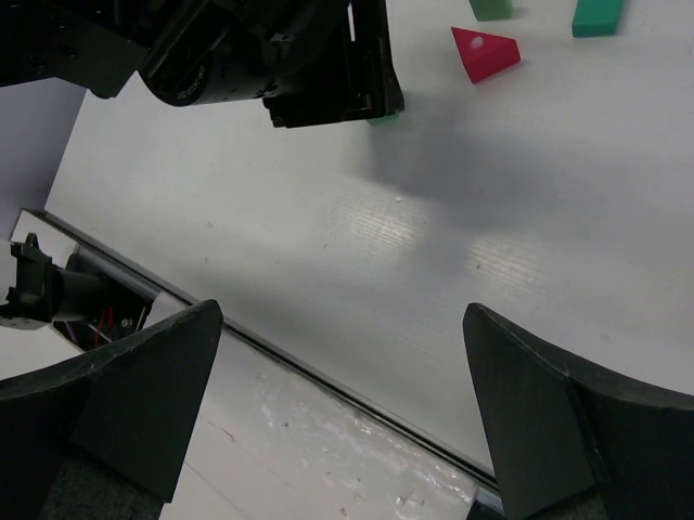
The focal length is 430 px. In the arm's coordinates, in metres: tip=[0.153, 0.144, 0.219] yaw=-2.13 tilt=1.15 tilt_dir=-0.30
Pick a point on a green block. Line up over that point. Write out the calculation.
Green block: at (599, 18)
Spot straight below the gripper: (485, 331)
Gap right in the picture ≈ 0.099 m
Gap up in the picture ≈ 0.223 m
Picture right, in the arm's axes = (cos(yaw), sin(yaw)) = (cos(-2.13), sin(-2.13)) = (-0.531, -0.848)
Picture up, in the arm's axes = (-sin(yaw), cos(yaw)) = (0.848, -0.531)
Move = gap right × picture right + gap up × picture up = 0.099 × (-0.531, -0.848) + 0.223 × (0.848, -0.531) = (0.137, -0.202) m
Goal = tip + move = (0.153, 0.144) + (0.137, -0.202) = (0.290, -0.058) m
Distance to move = √(0.137² + (-0.202)²) = 0.244 m
Lined up to begin with (within 0.02 m)? 0.244 ≥ 0.02, so no
